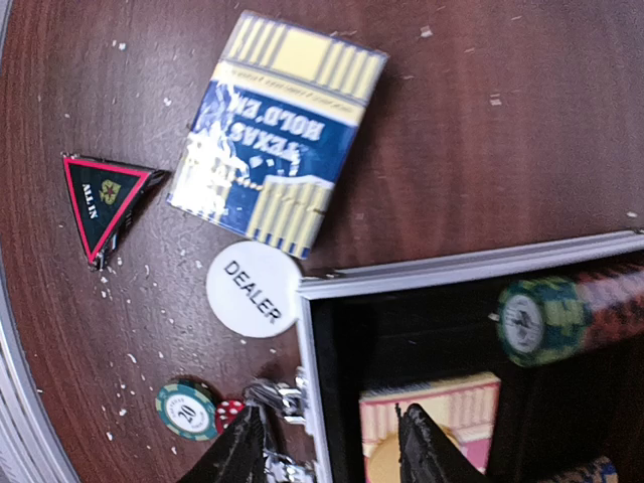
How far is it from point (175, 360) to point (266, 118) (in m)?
0.13

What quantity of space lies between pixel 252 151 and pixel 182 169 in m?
0.03

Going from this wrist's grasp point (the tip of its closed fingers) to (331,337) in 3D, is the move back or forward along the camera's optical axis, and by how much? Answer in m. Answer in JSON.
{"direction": "forward", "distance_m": 0.030}

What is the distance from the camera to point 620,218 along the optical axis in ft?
0.48

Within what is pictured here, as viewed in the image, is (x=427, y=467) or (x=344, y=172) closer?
(x=427, y=467)

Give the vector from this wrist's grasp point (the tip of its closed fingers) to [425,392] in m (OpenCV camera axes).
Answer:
(0.042, 0.014, 0.046)

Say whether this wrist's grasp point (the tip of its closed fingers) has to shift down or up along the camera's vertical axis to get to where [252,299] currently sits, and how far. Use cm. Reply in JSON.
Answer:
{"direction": "up", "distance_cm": 2.6}

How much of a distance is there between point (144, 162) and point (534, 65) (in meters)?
0.21

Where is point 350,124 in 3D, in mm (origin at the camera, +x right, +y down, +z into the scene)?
(9, -44, 127)

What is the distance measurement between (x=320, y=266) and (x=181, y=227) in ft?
0.23

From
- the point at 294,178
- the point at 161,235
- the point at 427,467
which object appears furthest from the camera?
the point at 161,235

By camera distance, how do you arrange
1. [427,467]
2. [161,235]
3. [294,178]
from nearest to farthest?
1. [427,467]
2. [294,178]
3. [161,235]

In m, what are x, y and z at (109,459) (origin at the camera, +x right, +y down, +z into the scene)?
(-0.161, 0.163, 0.180)

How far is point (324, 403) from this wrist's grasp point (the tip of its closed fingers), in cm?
3.9

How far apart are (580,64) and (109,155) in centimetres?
26.3

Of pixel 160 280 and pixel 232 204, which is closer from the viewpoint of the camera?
pixel 232 204

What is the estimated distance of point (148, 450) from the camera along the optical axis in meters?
0.18

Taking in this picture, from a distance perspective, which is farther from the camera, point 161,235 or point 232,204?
point 161,235

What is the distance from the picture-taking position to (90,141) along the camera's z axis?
15.1cm

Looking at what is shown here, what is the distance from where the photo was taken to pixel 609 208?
14.7 centimetres

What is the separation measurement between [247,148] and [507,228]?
0.12 m

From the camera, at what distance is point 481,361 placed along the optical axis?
5.58 inches

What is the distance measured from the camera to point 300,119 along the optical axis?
127 mm

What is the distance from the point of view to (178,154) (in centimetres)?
15.1

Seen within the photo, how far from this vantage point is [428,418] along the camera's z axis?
0.260 ft

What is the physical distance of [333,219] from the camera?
0.502 ft

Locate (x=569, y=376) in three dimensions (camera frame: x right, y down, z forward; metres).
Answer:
(0.135, 0.077, 0.146)
